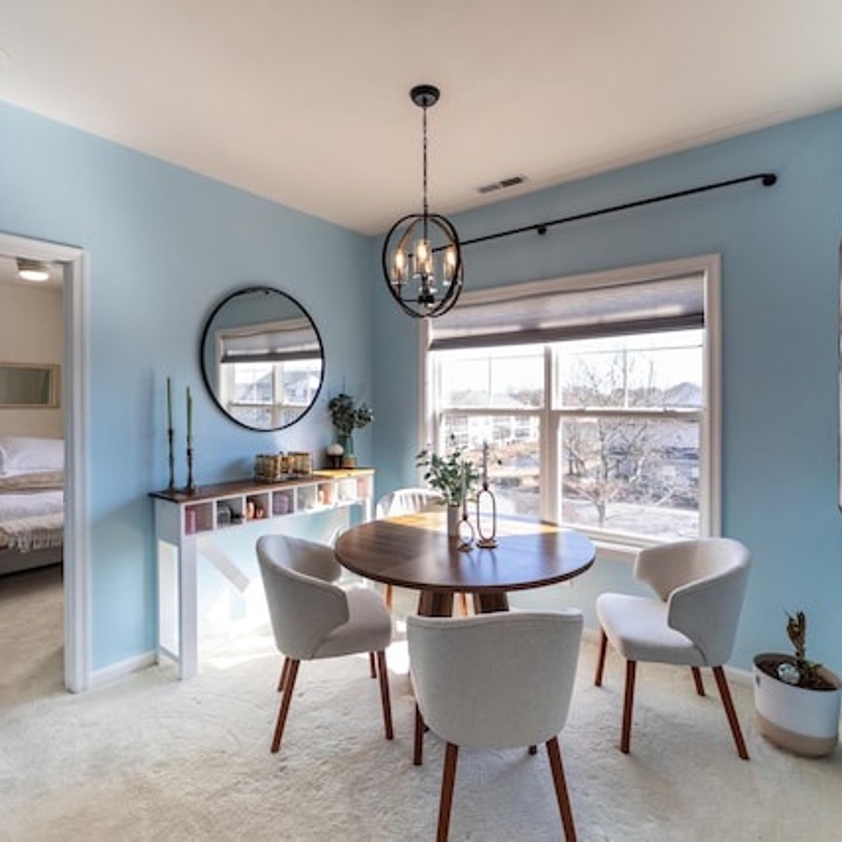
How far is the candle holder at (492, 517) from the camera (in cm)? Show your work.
Endpoints: (486, 483), (486, 549)
Physical size ≈ 29.6 cm
Size in pixels = 549 - 483 = 66 px
Focal length ≈ 510 px
Depth = focal length · physical size / size in pixels = 510 · 29.6 / 66 = 228.7 cm
